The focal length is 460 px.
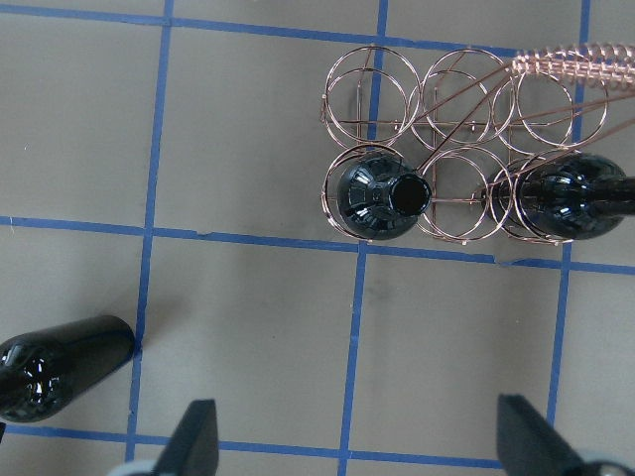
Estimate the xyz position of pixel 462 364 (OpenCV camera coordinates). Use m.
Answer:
(0.161, 0.150, 0.530)

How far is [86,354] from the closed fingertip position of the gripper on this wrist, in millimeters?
343

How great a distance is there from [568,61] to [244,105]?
14.78 inches

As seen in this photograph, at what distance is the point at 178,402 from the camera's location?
523 mm

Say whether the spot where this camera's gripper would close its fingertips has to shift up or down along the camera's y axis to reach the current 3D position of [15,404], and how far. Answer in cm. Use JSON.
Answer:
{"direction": "down", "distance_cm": 6.7}

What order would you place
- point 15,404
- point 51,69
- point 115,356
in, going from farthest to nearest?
point 51,69, point 115,356, point 15,404

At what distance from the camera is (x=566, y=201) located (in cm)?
36.1

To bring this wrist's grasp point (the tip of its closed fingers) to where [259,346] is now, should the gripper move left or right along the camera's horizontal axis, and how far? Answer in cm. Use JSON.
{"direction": "left", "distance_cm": 8.4}

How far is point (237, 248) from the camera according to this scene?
1.713ft

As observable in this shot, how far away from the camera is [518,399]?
0.460ft

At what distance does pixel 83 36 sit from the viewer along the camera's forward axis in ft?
1.68

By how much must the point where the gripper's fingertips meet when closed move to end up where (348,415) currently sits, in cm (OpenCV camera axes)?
(1.9, 14.7, 36.8)

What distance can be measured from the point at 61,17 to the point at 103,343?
0.37 m

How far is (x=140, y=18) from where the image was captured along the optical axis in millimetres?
514

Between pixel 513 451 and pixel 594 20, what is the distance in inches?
22.16

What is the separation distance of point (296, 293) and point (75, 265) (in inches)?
9.89

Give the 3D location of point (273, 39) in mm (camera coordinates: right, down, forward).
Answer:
(-56, -222, 518)

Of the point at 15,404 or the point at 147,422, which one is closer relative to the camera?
the point at 15,404

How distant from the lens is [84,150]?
51.6 cm

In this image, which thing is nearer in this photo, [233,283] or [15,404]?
[15,404]

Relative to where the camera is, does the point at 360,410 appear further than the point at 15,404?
Yes

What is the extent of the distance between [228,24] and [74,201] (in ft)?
0.87

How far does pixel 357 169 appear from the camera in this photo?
36.8 centimetres

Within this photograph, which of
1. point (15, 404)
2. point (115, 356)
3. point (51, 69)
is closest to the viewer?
point (15, 404)

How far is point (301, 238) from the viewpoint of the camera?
523 mm

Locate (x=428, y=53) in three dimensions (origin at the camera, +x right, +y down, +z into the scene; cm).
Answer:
(12.0, -20.8, 52.3)

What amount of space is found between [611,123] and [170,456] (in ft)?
1.93
